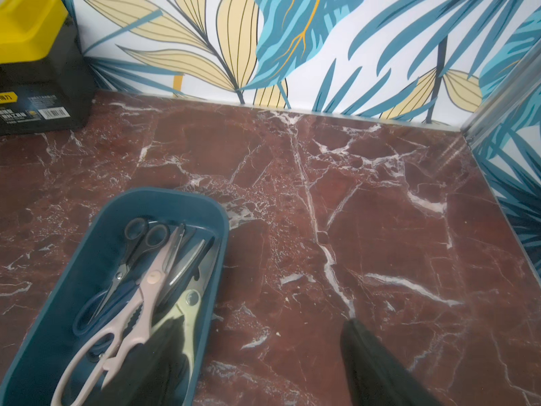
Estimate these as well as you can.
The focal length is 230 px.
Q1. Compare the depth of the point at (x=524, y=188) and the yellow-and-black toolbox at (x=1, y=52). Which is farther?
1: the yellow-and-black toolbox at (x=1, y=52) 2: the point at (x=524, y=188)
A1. 2

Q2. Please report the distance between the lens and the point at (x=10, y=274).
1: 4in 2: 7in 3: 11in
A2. 3

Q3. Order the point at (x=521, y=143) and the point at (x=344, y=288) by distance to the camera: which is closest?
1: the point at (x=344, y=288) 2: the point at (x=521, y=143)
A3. 1

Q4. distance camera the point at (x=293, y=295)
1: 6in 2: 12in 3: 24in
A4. 2

